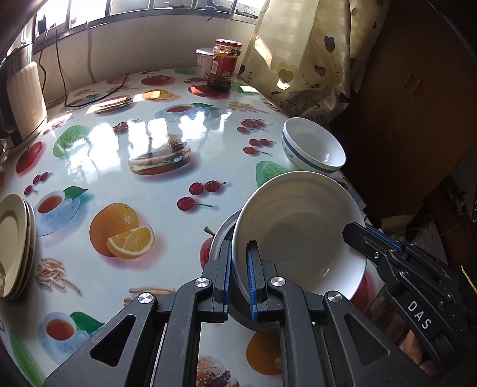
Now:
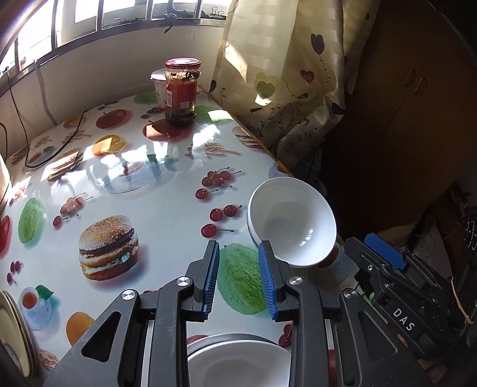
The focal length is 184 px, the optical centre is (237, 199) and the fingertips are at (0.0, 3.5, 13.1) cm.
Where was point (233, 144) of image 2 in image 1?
[262, 107]
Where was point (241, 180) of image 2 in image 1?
[271, 127]
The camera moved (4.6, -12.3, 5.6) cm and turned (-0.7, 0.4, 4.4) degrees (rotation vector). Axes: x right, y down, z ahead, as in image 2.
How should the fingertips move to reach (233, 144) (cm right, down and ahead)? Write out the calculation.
Match in image 1: (262, 107)
Lens distortion: too large to triangulate
Depth by eye ≈ 33.1 cm
Right of the camera ≈ -0.7 cm
Down from the camera ≈ -10.4 cm
From the fingertips = (right, down, depth) - fingertips = (-0.7, -10.4, 33.1) - (0.0, 3.5, 13.1) = (-0.7, -13.9, 20.0) cm
Between the fingers? no
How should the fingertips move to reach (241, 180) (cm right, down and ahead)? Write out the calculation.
Match in image 1: (271, 127)
Lens distortion: too large to triangulate
Depth by eye ≈ 28.6 cm
Right of the camera ≈ 0.7 cm
Down from the camera ≈ -3.1 cm
From the fingertips = (right, down, depth) - fingertips = (0.7, -3.1, 28.6) - (0.0, 3.5, 13.1) = (0.7, -6.6, 15.5) cm
Between the fingers? no
